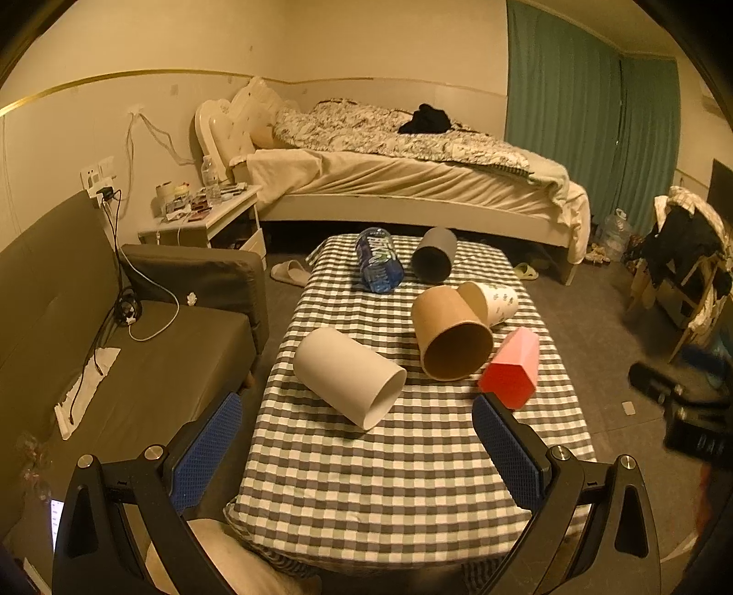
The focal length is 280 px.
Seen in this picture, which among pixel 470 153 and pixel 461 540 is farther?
pixel 470 153

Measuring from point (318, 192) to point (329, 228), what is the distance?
436 millimetres

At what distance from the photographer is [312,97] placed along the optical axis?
84.30 inches

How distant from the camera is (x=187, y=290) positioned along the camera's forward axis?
2.468ft

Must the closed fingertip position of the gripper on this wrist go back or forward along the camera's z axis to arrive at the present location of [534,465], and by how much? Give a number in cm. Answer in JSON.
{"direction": "back", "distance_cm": 6.9}

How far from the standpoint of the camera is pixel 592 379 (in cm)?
86.7

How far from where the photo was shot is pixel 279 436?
0.866 feet

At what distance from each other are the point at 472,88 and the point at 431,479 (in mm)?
2984

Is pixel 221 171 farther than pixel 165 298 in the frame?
Yes

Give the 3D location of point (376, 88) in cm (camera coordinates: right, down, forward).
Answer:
(18.8, -212.1, 202.5)

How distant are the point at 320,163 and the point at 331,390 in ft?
4.152

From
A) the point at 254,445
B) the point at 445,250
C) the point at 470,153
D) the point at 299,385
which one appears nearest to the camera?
the point at 254,445

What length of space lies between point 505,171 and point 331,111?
1.260m

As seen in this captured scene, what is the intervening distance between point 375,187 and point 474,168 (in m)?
0.491

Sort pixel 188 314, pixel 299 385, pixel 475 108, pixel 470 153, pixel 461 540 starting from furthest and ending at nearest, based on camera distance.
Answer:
pixel 475 108, pixel 470 153, pixel 188 314, pixel 299 385, pixel 461 540

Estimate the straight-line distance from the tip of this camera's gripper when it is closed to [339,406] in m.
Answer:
0.137

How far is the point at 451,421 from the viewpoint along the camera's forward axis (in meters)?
0.279

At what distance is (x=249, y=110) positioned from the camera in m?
1.366

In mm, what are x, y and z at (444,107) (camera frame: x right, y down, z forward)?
(834, -1955, 2046)

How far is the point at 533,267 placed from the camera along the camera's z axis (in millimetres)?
1499

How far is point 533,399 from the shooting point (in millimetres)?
290

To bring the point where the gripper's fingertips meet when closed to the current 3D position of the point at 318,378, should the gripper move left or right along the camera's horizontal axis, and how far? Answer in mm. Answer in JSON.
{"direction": "left", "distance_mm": 36}

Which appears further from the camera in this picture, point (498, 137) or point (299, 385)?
point (498, 137)

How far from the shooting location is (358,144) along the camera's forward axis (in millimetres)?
1263

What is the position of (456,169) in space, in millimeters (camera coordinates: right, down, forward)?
(468, -677, 1136)

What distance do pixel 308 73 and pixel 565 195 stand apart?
8.138ft

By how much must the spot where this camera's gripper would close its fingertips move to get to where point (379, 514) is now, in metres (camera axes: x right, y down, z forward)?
(0.021, 0.144, 0.074)
